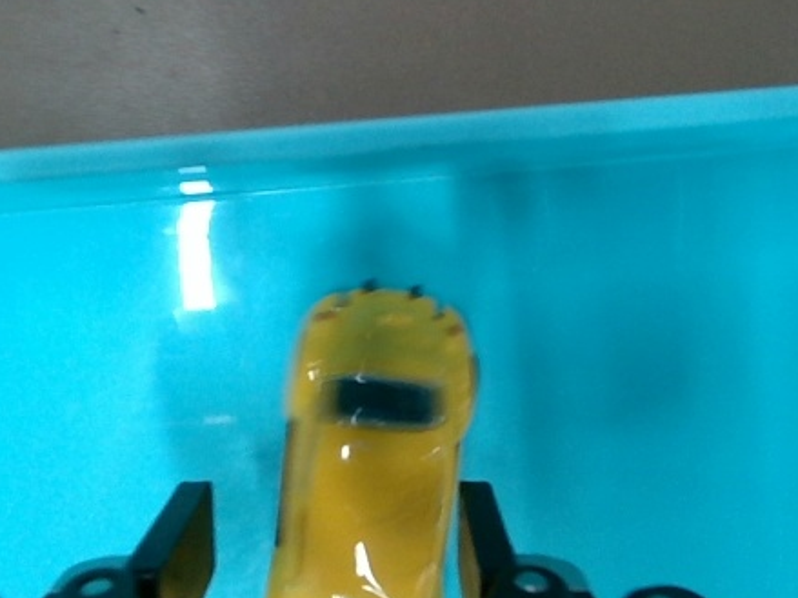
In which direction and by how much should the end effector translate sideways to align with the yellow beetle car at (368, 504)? 0.008 meters right
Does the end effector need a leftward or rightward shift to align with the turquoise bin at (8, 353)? left
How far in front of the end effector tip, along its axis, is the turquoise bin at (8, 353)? about 0.026 meters
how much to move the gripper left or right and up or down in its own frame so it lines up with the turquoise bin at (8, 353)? 0.089 meters left, 0.032 meters up
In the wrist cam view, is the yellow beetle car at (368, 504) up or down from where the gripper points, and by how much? 0.008 meters up
